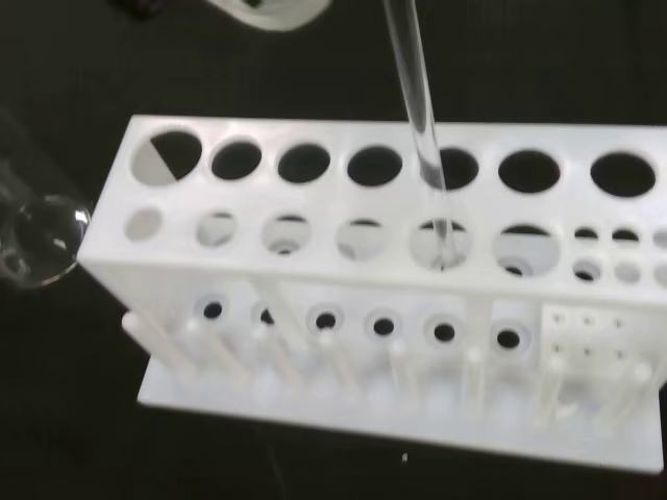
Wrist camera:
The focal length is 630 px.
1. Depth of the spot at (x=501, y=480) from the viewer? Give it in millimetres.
265 mm
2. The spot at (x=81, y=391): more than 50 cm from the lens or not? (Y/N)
N
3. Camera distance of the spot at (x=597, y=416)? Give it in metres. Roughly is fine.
0.26 m
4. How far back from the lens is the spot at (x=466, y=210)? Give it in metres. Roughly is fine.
0.23 m
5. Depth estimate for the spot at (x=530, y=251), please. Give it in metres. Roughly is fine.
0.31 m
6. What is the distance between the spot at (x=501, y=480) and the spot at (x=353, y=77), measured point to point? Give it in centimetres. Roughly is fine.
24 cm
